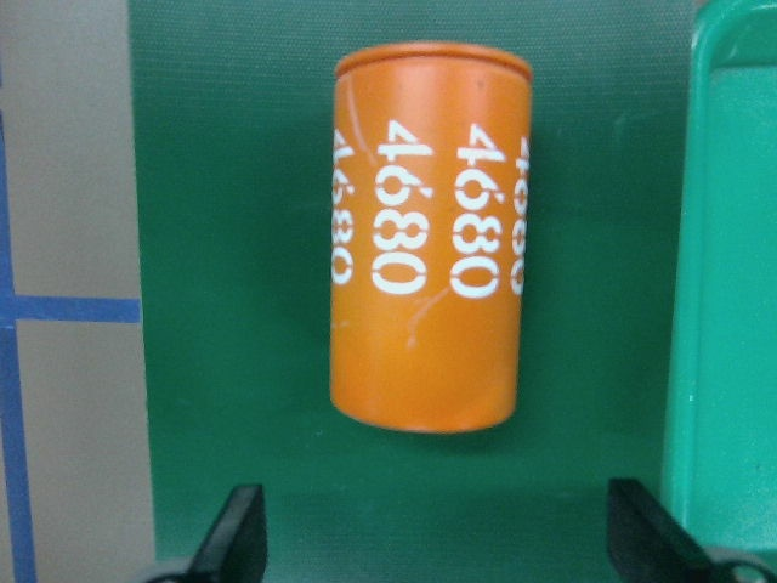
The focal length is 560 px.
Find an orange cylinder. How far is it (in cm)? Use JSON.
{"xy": [430, 191], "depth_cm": 12.2}
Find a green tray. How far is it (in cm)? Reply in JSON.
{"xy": [721, 431], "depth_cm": 23.1}
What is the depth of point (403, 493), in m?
0.168
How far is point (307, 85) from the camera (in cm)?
15.6
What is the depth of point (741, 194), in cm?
21.9
